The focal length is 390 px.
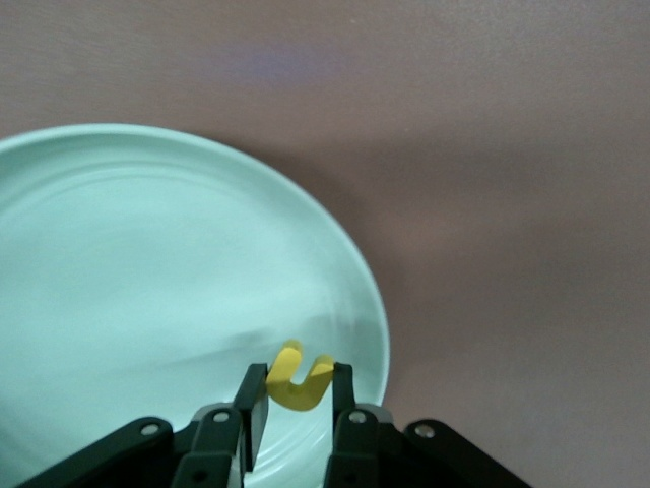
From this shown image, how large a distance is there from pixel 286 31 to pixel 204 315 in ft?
0.401

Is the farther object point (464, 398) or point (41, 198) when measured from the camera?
point (464, 398)

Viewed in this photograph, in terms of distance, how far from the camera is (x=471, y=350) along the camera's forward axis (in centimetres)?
20.3

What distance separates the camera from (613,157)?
0.586 feet

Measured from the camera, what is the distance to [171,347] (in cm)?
17.8

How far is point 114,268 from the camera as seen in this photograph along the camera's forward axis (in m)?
0.164

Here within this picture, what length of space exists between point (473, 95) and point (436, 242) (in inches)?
2.55

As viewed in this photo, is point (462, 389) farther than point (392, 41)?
Yes

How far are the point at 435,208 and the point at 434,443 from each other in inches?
4.01

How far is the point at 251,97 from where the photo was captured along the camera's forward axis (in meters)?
0.152

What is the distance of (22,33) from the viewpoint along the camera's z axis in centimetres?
13.7

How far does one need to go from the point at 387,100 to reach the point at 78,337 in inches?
6.58

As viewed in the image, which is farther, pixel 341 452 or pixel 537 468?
pixel 537 468

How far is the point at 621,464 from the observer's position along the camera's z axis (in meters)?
0.243

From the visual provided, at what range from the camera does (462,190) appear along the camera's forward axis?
0.175 meters

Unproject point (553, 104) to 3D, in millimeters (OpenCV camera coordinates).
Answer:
(97, -61, 168)

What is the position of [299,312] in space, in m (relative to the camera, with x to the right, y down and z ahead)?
(-0.013, 0.030, 0.179)
